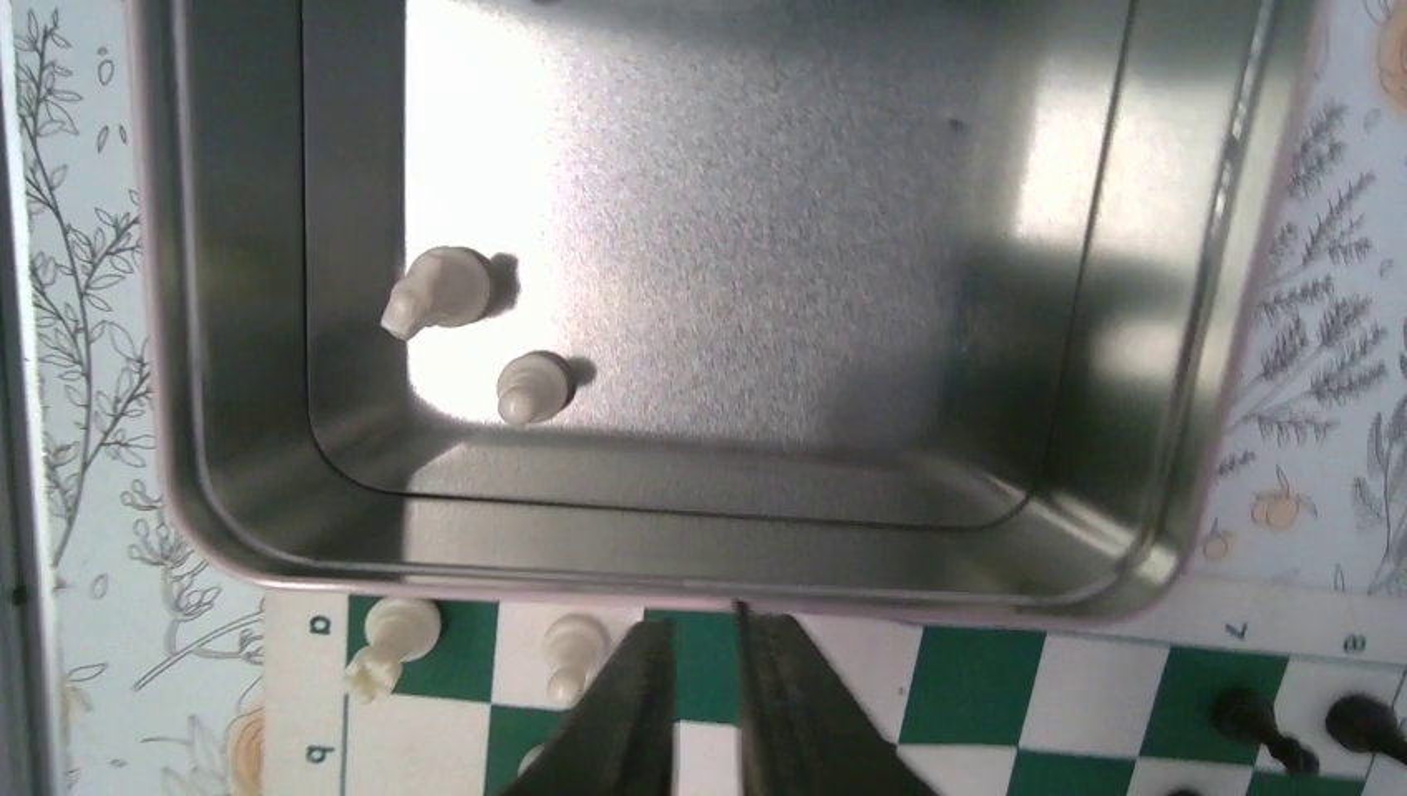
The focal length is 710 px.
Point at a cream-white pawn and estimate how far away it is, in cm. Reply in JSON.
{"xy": [573, 639], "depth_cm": 18.0}
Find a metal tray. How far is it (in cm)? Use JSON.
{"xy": [866, 224], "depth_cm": 16.7}
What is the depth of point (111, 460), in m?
0.169
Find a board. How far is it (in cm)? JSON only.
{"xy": [1022, 712], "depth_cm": 19.9}
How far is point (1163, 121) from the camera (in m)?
0.150
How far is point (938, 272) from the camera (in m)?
0.170
